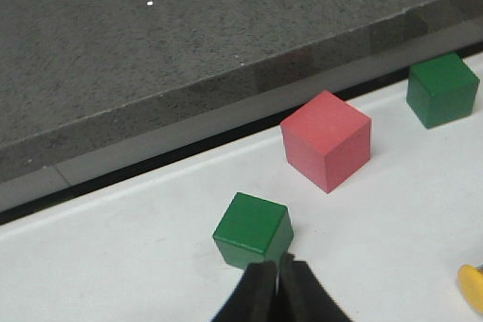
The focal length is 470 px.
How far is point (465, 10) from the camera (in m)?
0.453
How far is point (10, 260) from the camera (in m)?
0.453
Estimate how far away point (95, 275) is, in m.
0.429
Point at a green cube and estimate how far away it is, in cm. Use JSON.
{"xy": [253, 232], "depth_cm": 37.5}
